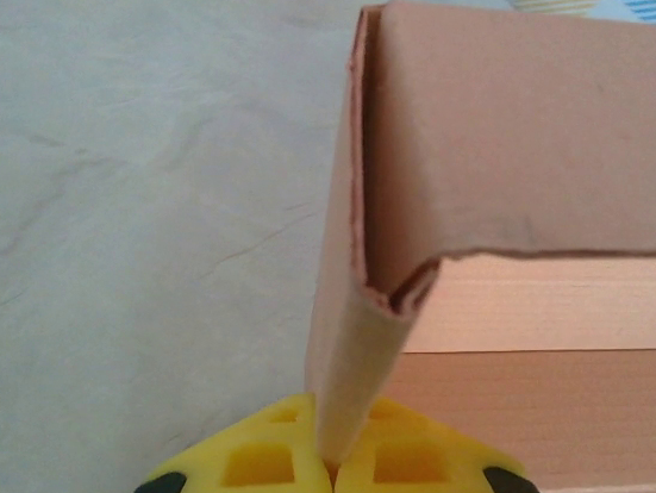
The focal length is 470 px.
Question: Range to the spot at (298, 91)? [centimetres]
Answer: around 25.5 centimetres

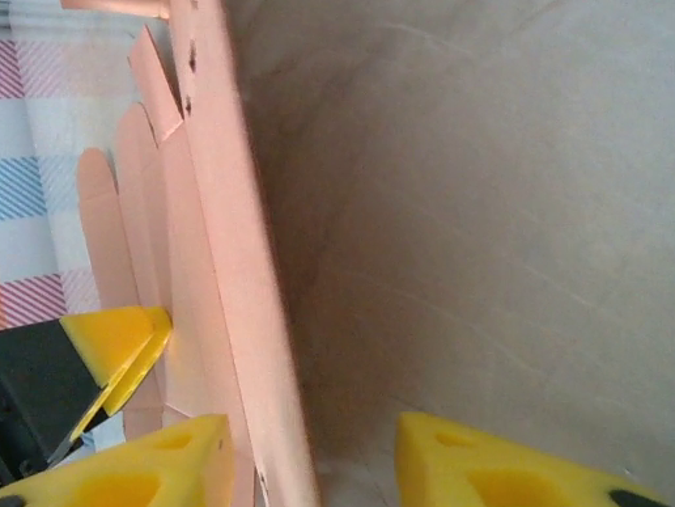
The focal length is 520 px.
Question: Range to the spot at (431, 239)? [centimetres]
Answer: around 11.4 centimetres

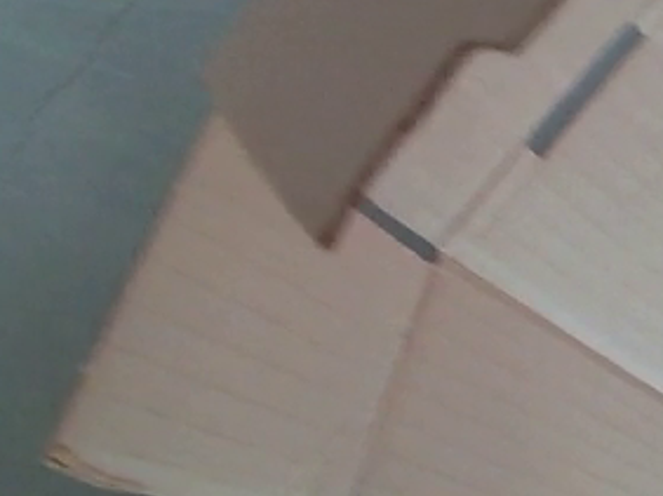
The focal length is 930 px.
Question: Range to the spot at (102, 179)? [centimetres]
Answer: around 18.8 centimetres

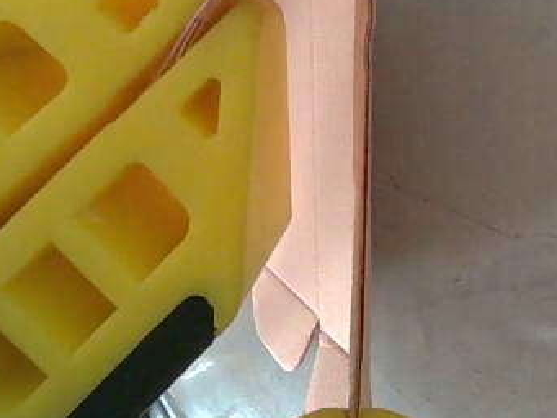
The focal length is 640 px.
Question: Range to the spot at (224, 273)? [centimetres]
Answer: around 8.0 centimetres

